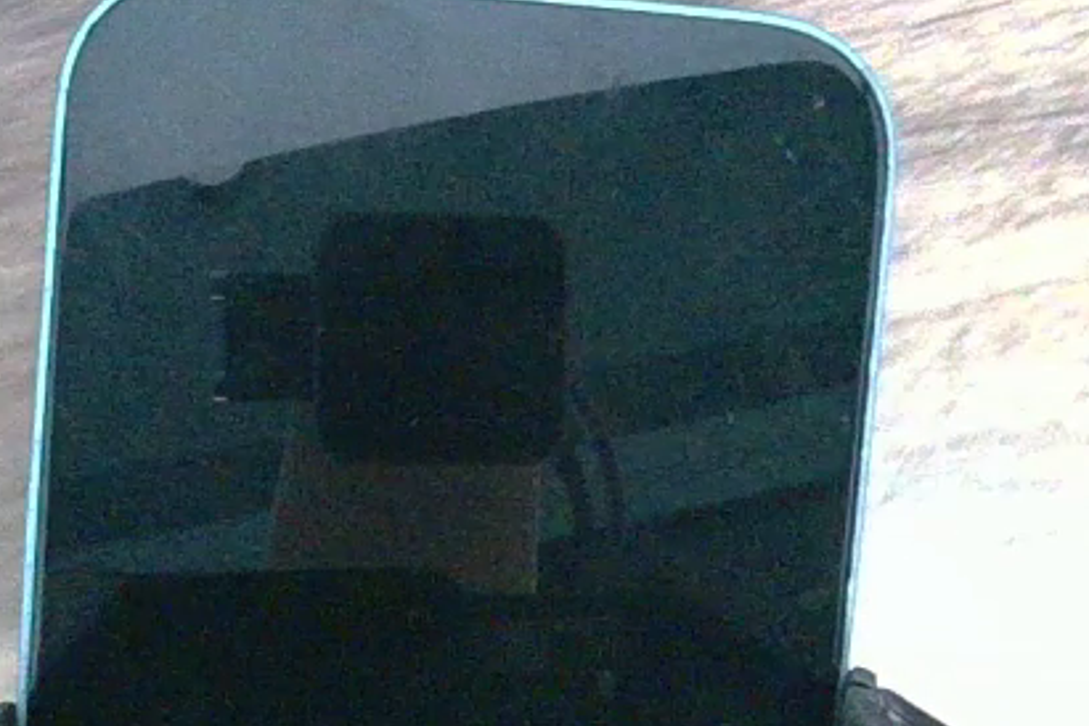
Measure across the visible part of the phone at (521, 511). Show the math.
Physical size ≈ 7.0 cm
Edge pixels: (35, 480), (852, 533)
Size in the image = √((852 - 35)² + (533 - 480)²) = 819 px
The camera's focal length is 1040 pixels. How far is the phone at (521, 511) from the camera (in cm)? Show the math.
Distance from the camera = focal length × physical size / size in the image = 1040 × 7.0 / 819 = 8.9 cm
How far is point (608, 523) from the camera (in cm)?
8.9
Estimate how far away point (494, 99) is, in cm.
8.7
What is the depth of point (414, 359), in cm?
8.8
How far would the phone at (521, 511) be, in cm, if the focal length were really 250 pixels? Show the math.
Distance from the camera = focal length × physical size / size in the image = 250 × 7.0 / 819 = 2.1 cm
